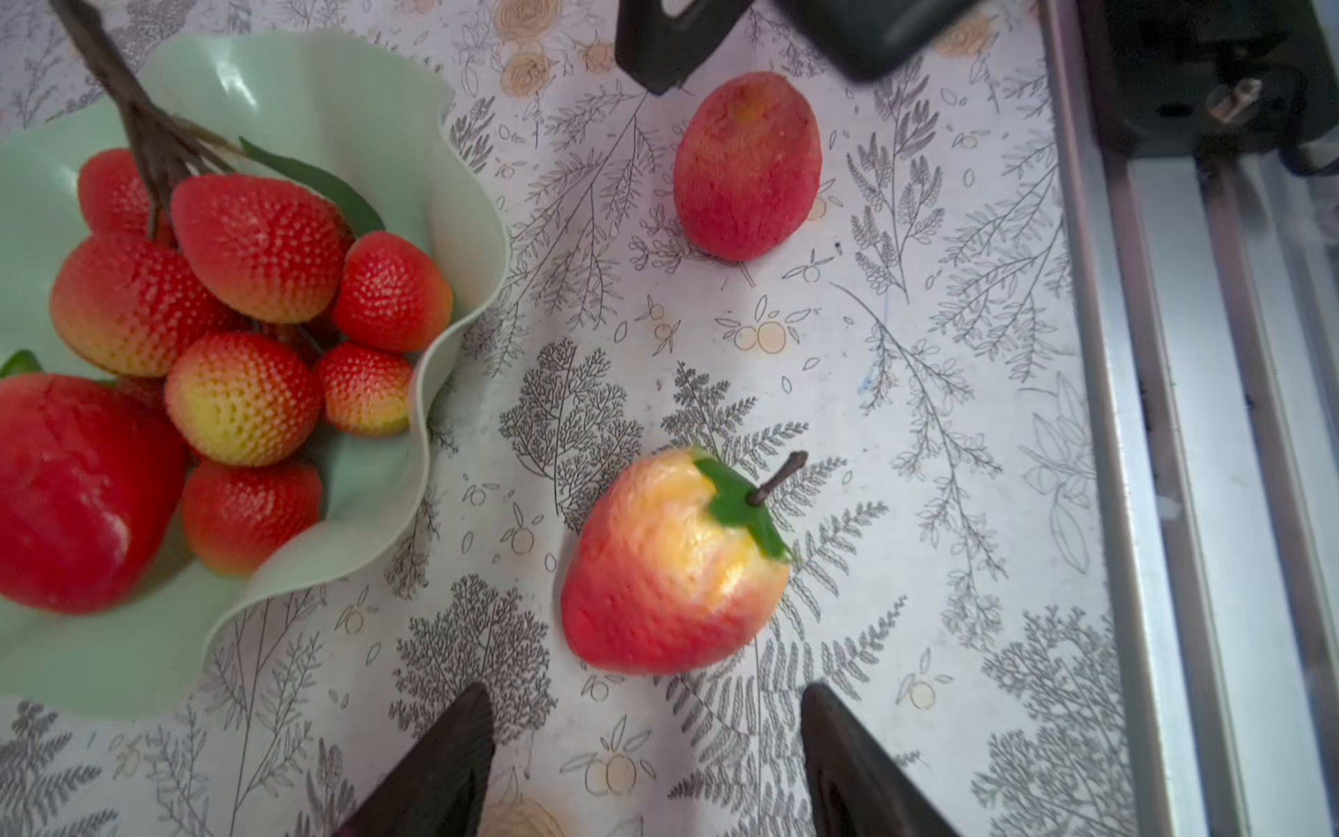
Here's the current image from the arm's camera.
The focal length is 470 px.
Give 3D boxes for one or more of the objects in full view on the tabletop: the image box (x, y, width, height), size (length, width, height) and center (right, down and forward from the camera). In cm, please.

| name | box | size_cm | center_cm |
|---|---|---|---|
| red yellow strawberry | [560, 448, 244, 227] | [6.3, 5.8, 5.2] | [0.2, 4.2, 14.3] |
| red oval fruit | [333, 232, 120, 120] | [3.4, 2.5, 5.4] | [-9.1, -3.3, 17.5] |
| red yellow strawberry | [317, 342, 97, 94] | [2.7, 2.2, 4.1] | [-10.7, -0.6, 17.6] |

